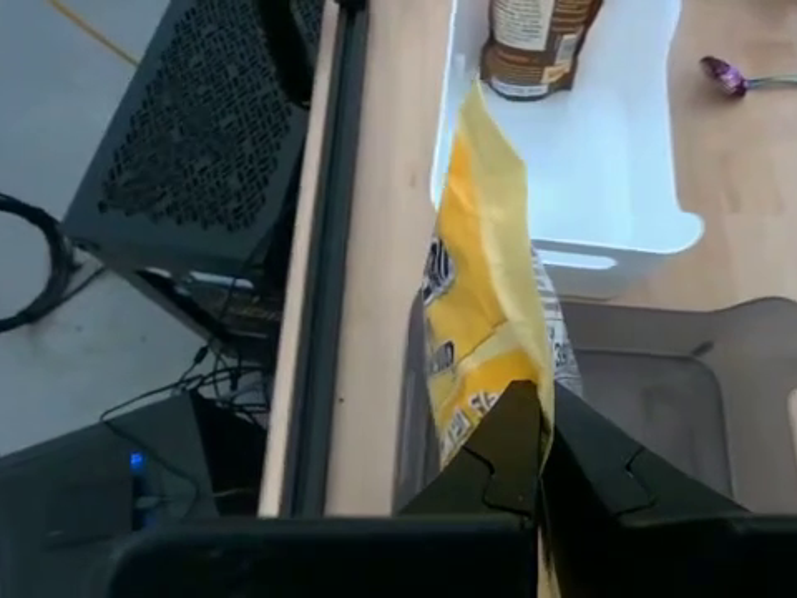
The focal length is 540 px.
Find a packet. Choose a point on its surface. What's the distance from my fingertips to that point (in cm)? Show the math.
Where the fingertips would meet: pixel (529, 398), depth ≈ 11.0 cm
Packet: pixel (538, 27), depth ≈ 33.0 cm
Ahead = object depth - fingertip depth = 33.0 - 11.0 = 22.0 cm
Right of the fingertips ≈ 2.7 cm
Down from the fingertips ≈ -19.0 cm
Distance = √(ahead² + right² + down²) = √(22.0² + 2.7² + (-19.0)²) = 29.2 cm
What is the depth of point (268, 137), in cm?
67.6
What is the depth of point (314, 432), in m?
0.28
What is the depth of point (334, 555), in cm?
3.5
